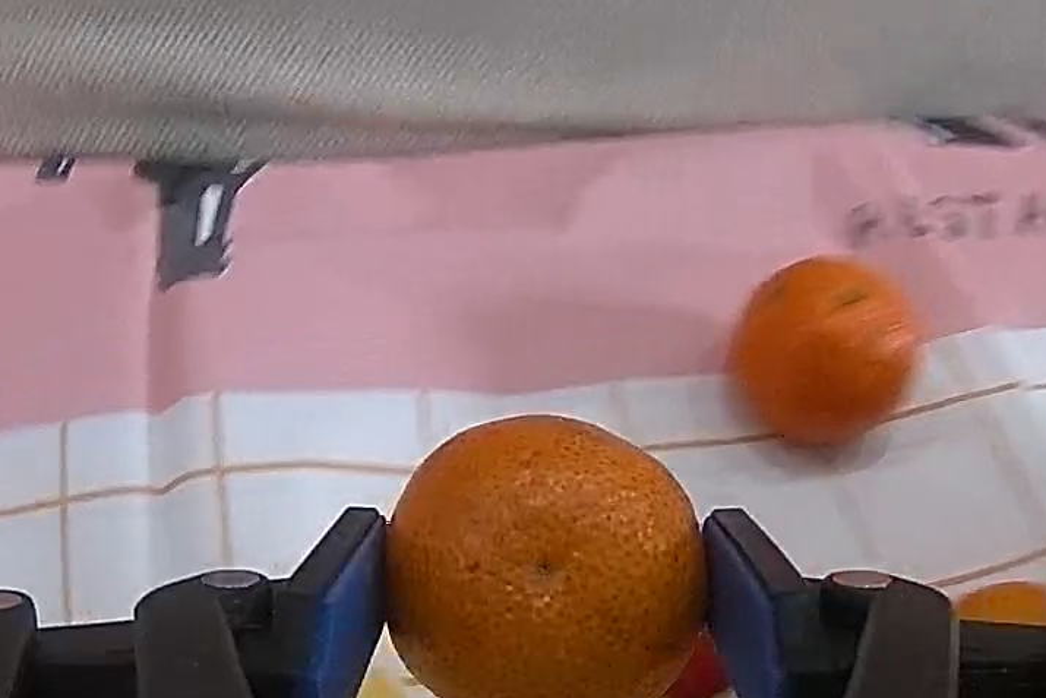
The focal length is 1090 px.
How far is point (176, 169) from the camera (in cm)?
32.3
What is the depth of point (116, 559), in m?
0.212
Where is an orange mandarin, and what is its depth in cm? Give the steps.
Location: (544, 575)
Opposite edges: (387, 581), (706, 573)
Apparent size = √((706 - 387)² + (581 - 573)²) = 319 px
Physical size ≈ 3.9 cm
Distance from the camera = focal length × physical size / apparent size = 1090 × 3.9 / 319 = 13.3 cm
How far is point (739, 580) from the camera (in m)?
0.120
